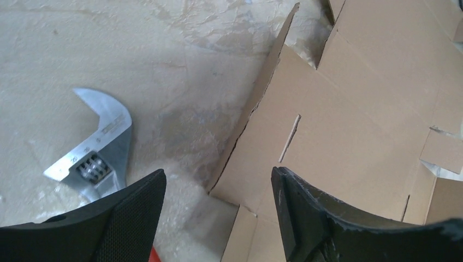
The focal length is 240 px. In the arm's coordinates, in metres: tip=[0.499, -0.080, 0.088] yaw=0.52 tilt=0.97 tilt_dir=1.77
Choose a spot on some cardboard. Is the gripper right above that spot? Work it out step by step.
Cardboard: at (338, 119)
Spot straight below the gripper: (192, 163)
Offset right in the picture: about 0.189 m
Offset up in the picture: about 0.050 m
Picture right, in the arm's axes = (cos(yaw), sin(yaw)) = (cos(0.52), sin(0.52)) = (0.868, 0.497)
Picture up, in the arm's axes = (-sin(yaw), cos(yaw)) = (-0.497, 0.868)
Move = offset right * picture right + offset up * picture up = 0.189 * (0.868, 0.497) + 0.050 * (-0.497, 0.868) = (0.139, 0.137) m
Target = tip + move = (0.499, -0.080) + (0.139, 0.137) = (0.638, 0.057) m
Distance to move = sqrt(0.139^2 + 0.137^2) = 0.195 m
Lined up (within 0.02 m)? 0.195 >= 0.02, so no
